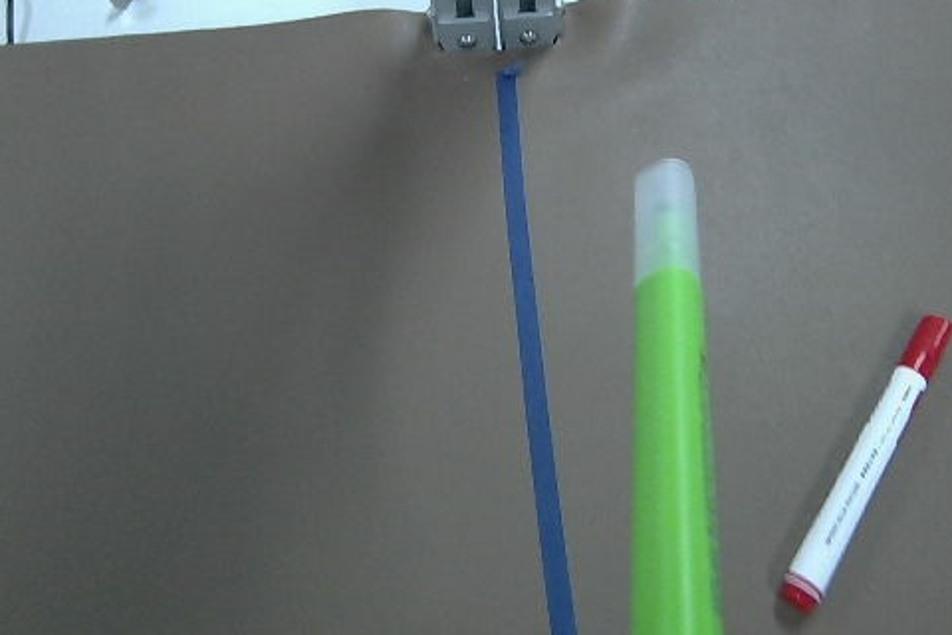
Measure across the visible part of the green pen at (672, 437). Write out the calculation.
Real size ~ 1.4 cm
Opposite edges: (635, 437), (709, 437)
Size in the image = 709 - 635 = 74 px
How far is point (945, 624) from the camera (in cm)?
36.8
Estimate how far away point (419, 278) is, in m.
0.431
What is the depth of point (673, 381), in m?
0.176
